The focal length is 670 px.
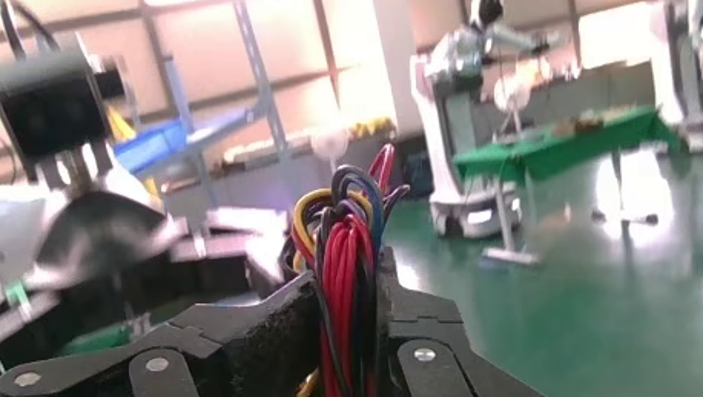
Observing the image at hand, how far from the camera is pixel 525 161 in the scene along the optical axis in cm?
362.3

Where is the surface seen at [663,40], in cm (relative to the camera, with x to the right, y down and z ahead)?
(252.7, -127.1, 571.2)

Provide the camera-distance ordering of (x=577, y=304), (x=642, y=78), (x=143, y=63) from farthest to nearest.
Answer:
(x=642, y=78) > (x=143, y=63) > (x=577, y=304)

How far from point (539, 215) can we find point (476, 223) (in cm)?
75.5

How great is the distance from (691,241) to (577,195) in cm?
152.7

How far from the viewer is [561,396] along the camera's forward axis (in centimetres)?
245.8

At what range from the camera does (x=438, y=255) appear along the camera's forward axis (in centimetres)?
466.5

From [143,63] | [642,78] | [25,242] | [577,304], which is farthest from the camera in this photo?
[642,78]

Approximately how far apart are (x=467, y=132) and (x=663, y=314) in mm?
2000

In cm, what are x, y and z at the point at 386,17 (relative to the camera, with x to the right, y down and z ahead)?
(30.7, -166.8, 641.2)

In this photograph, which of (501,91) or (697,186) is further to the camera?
(501,91)

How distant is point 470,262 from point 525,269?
17.68 inches

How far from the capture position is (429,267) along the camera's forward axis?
14.494 feet

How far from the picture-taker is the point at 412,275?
4.321 metres

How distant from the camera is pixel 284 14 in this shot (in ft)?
21.924

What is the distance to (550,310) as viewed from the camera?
3.226 meters

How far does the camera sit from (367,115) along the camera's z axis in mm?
6974

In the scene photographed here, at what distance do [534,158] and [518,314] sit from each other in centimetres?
87.4

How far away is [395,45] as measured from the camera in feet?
21.234

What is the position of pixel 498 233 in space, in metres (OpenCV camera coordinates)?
(0.961, 0.241, 4.489)

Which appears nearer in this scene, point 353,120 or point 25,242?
point 25,242

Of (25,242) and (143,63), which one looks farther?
(143,63)

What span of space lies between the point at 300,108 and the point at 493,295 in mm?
3731
